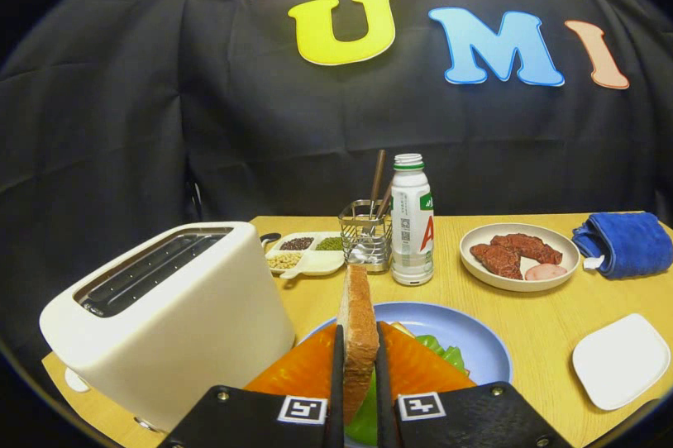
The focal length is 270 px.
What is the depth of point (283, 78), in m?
0.619
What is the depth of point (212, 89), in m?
0.651
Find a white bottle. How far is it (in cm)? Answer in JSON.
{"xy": [410, 190], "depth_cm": 32.7}
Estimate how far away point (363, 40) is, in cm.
55.8
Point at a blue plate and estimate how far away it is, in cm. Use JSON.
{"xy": [428, 318], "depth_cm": 26.3}
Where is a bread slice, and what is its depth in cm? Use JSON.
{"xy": [355, 318], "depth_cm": 12.4}
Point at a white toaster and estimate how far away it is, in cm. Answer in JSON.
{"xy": [168, 326], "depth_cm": 10.7}
